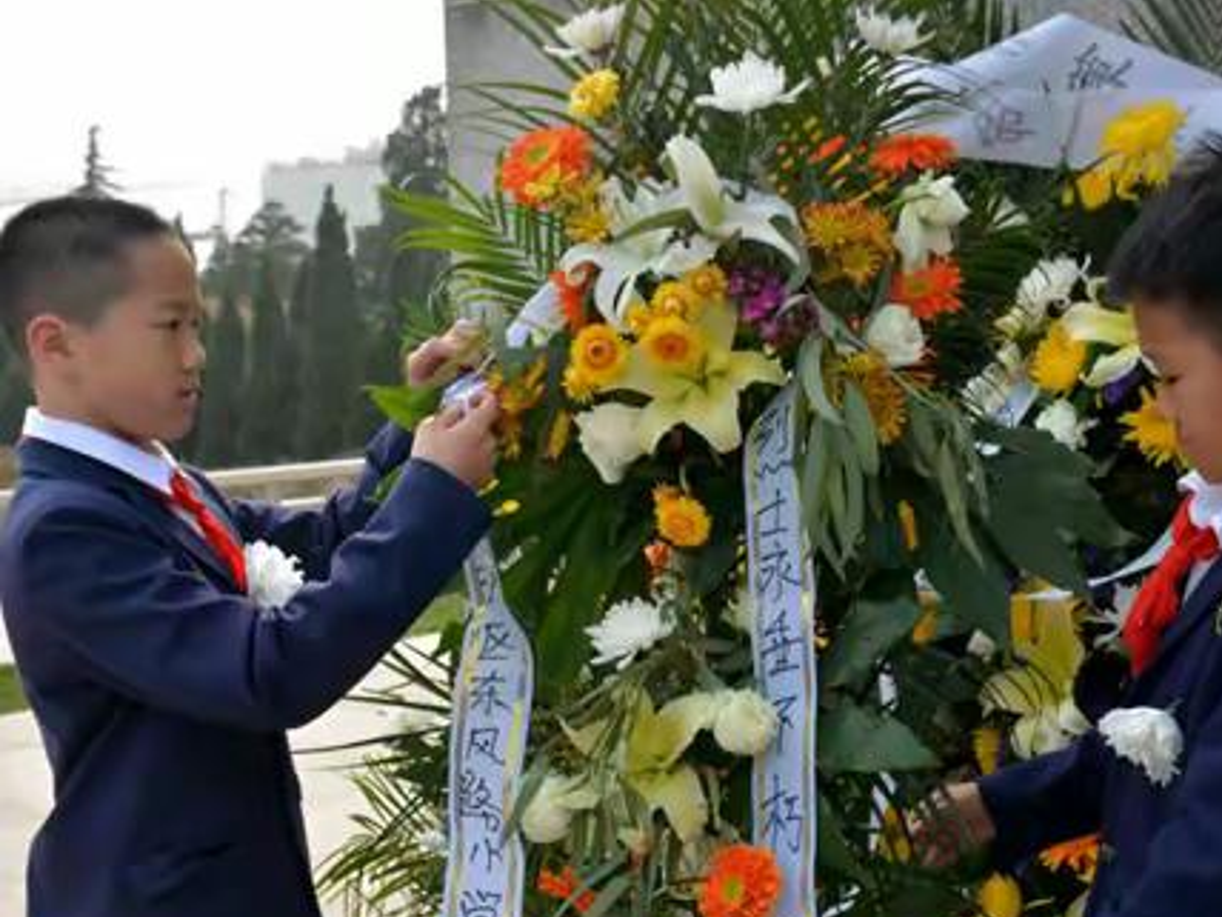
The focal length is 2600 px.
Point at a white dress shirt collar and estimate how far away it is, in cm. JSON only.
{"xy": [104, 449], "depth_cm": 243.6}
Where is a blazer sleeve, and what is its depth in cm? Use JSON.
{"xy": [229, 632], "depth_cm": 232.1}
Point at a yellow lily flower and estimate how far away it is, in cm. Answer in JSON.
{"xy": [695, 378], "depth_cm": 212.3}
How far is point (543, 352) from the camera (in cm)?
217.3
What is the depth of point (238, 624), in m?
2.328
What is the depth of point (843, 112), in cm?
224.1
